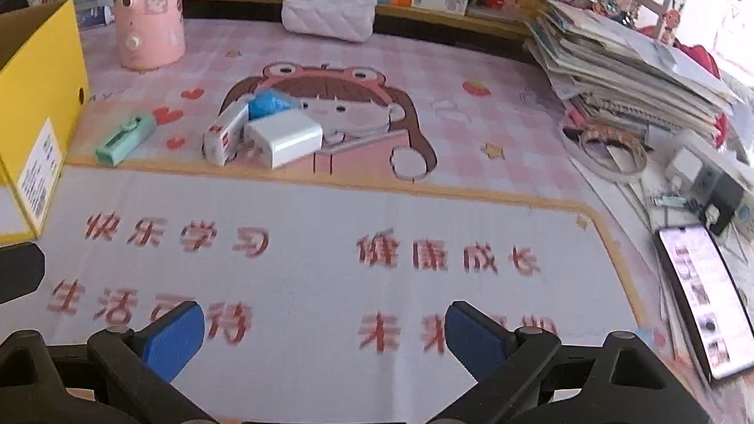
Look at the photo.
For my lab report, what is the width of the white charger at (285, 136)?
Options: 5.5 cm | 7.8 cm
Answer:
5.5 cm
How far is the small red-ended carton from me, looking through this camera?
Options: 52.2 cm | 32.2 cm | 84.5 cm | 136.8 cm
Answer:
32.2 cm
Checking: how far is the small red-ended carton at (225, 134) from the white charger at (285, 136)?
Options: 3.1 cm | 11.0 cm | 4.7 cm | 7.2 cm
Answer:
4.7 cm
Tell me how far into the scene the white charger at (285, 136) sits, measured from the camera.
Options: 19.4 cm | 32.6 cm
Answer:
32.6 cm
